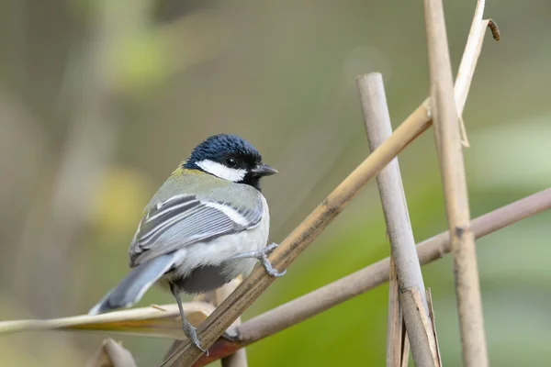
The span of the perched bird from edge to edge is 5.7 centimeters.
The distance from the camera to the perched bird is 39.9 centimeters.
